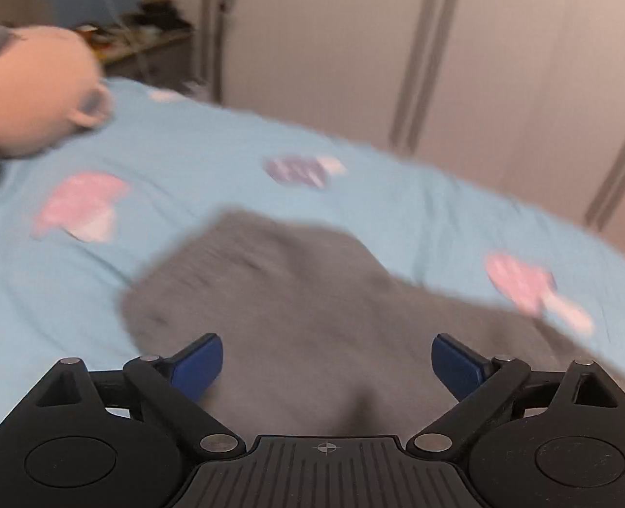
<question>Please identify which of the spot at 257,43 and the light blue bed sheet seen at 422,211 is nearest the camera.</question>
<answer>The light blue bed sheet seen at 422,211 is in front.</answer>
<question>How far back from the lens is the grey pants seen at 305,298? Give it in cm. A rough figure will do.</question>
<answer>27 cm.</answer>
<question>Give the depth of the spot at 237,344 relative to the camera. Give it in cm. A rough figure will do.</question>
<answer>Somewhere near 25 cm.</answer>
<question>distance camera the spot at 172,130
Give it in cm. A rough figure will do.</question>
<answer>I'd estimate 50 cm.</answer>
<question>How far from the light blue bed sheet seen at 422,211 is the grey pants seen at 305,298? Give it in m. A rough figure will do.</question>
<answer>Around 0.23 m, point to point.</answer>
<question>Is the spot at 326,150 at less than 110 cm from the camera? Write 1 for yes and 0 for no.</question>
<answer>1</answer>
